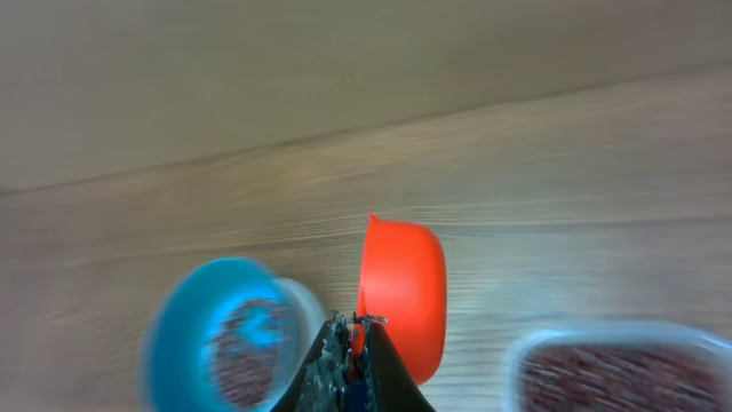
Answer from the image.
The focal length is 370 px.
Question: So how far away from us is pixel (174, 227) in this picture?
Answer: 58 cm

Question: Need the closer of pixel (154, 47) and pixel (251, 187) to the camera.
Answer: pixel (154, 47)

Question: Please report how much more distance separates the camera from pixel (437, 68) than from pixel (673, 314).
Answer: 10 cm

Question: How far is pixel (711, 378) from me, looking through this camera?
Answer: 26 cm

